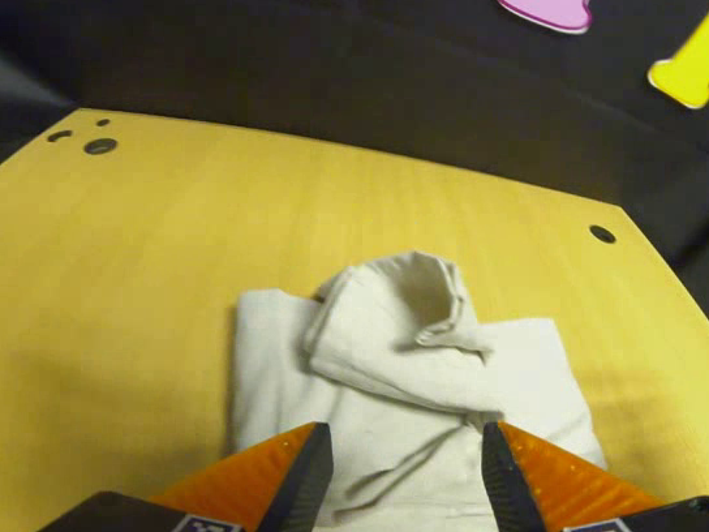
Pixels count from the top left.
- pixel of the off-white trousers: column 415, row 378
